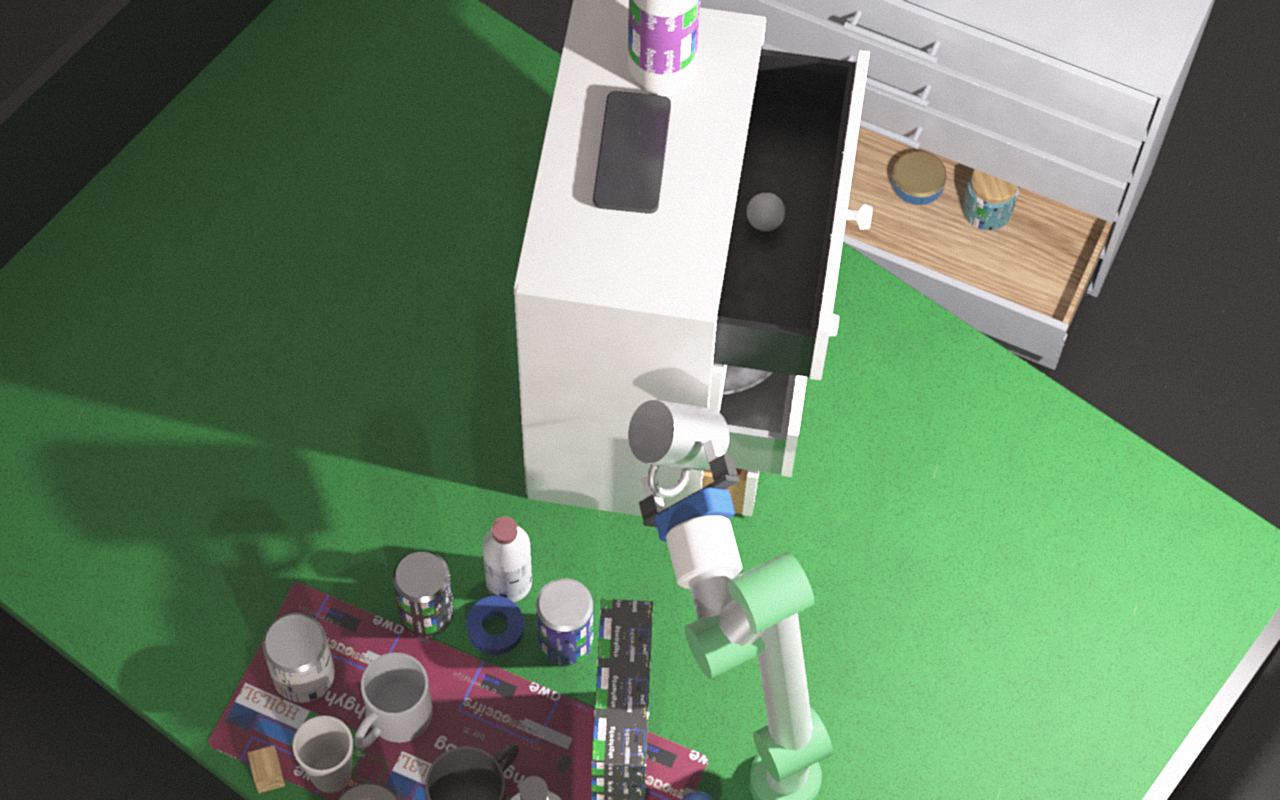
What's the depth to pixel (765, 756), in centimeters? Digits only.
293
The can at (423, 593) is how far from the camera, in centimeters? Digits only.
303
distance from camera to the block at (266, 769), in centimeters? Digits only.
302
Report the point-to-point distance between the block at (266, 769) and the can at (423, 593). [centimeters] Digits only.
27
Depth of the mug at (394, 700) from the viewer, in centimeters? Digits only.
310
Work out how far pixel (809, 505) is from the camera's viewpoint. [centimeters] Digits only.
323
How far is the mug at (394, 700) away from pixel (265, 756), in centimeters? Digits only.
17
